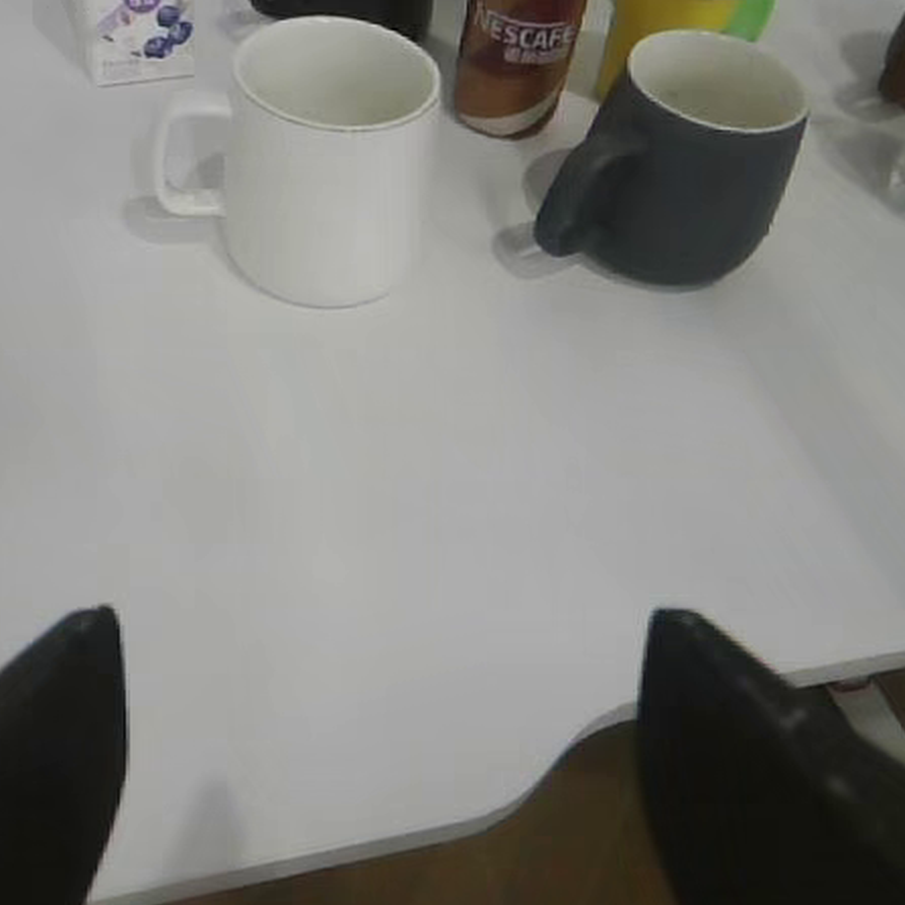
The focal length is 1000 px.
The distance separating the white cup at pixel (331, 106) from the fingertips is 34.5 centimeters.
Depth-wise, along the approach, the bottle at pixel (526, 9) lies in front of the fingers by 40.1 centimeters.
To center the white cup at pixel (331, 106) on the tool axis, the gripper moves 1.6 centimeters left and 4.1 centimeters up.
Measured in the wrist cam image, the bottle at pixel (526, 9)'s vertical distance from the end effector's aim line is 8.0 centimeters up.
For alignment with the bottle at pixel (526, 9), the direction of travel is right.
